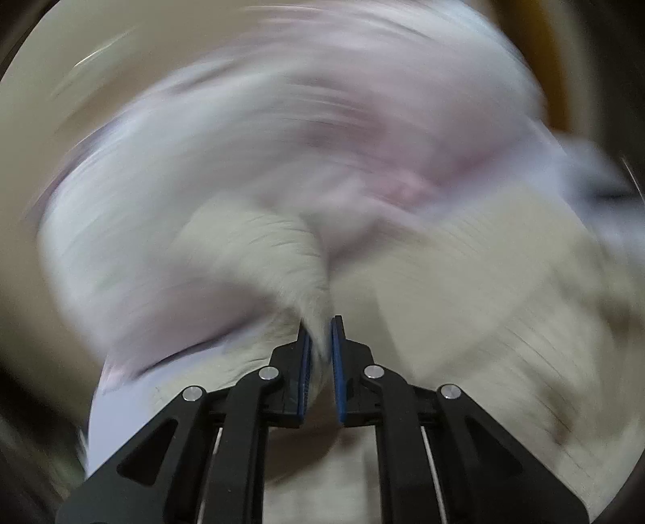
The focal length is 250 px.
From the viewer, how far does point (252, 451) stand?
44mm

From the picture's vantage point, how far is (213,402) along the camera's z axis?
0.066m

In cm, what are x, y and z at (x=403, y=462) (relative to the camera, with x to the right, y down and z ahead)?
(1.8, 4.3, 3.9)

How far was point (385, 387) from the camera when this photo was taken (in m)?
0.068

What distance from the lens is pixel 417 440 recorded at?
0.045 m

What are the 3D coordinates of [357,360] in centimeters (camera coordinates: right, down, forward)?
(1.4, 3.6, 8.7)

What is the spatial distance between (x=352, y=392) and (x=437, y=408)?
28mm

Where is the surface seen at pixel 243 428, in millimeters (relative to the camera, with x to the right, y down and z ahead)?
(-19, 42, 50)

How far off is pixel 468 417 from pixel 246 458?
0.198 ft

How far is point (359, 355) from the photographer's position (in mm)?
90

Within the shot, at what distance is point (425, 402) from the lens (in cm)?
6.5

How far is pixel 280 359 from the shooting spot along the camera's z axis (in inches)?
3.49

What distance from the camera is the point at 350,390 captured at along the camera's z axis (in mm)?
72

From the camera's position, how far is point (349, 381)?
0.076 metres
